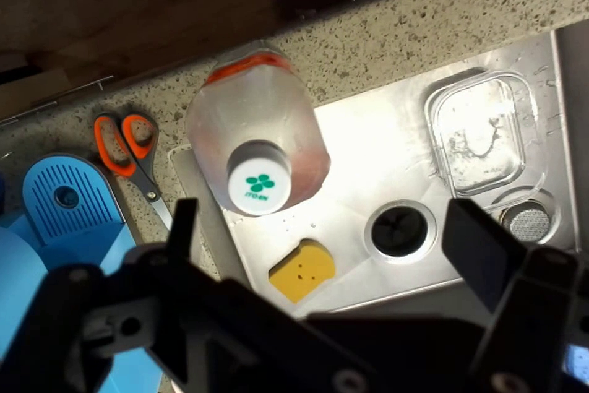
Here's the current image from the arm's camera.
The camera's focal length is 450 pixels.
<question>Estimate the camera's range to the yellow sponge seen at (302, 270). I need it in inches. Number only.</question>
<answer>28.6</answer>
